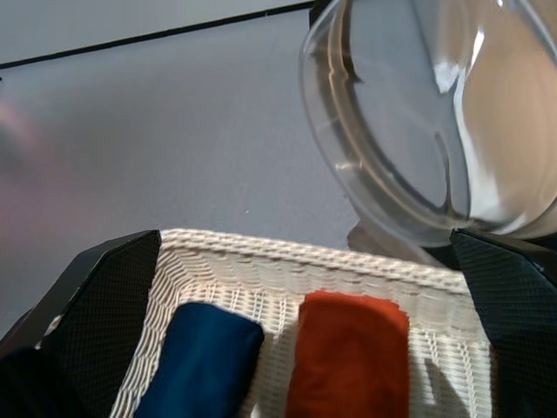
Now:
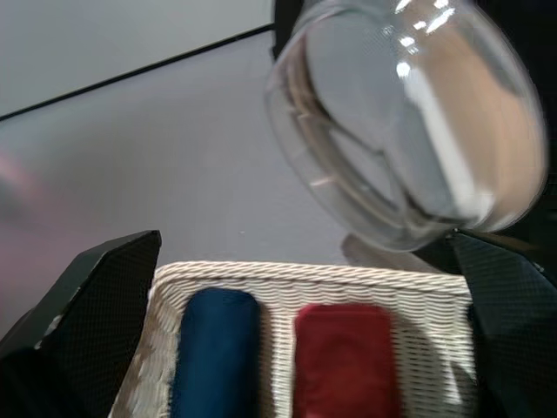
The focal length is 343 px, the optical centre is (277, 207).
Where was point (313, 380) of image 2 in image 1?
[317, 375]
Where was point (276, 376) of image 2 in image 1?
[274, 366]
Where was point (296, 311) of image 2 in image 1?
[304, 298]
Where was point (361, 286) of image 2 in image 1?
[381, 280]
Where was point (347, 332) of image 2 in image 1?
[360, 327]
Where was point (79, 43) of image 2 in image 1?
out of view
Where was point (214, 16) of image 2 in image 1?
out of view
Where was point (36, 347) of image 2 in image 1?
on the gripper
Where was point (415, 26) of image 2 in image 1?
out of view
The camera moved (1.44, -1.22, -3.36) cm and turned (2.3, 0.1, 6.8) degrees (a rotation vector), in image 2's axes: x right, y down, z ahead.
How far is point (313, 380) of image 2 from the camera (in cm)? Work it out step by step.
Match in image 1: (317, 375)
Lens distortion: small
Without the rotation = (317, 375) rotated by (-2.3, -0.1, -6.8) degrees = (338, 386)
Disparity in x = 338 - 313 = 25 px
Pixels from centre = 338 - 277 = 61 px
Depth = (focal length * move right - pixels from centre * move ahead) / disparity = (343 * 1.44 - 61 * (-3.36)) / 25 = (493.92 - (-204.96)) / 25 = 698.88 / 25 = 28.0 cm
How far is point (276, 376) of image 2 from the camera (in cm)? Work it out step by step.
Match in image 1: (274, 366)
Lens distortion: small
Without the rotation = (274, 366) rotated by (-2.3, -0.1, -6.8) degrees = (293, 382)
Disparity in x = 293 - 276 = 17 px
Pixels from centre = 293 - 277 = 16 px
Depth = (focal length * move right - pixels from centre * move ahead) / disparity = (343 * 1.44 - 16 * (-3.36)) / 17 = (493.92 - (-53.76)) / 17 = 547.68 / 17 = 32.2 cm
